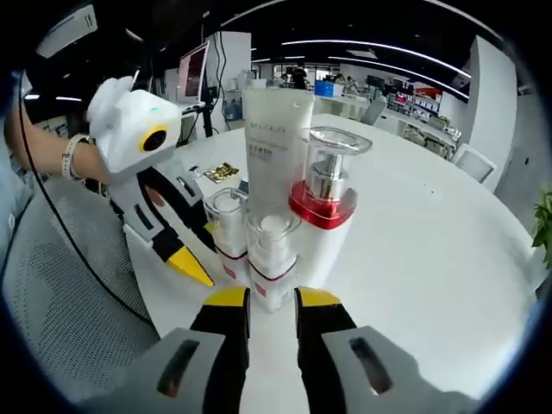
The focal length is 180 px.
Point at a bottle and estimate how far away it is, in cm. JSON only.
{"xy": [323, 198], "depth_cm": 9.8}
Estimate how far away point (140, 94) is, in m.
0.095
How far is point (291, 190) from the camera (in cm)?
12.2
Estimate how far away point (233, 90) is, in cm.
345.4
